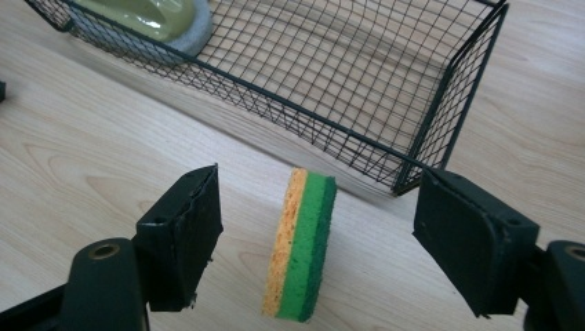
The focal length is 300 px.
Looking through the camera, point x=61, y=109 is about 284 mm away.
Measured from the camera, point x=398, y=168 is 259 mm away.
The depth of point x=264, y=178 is 261 mm.
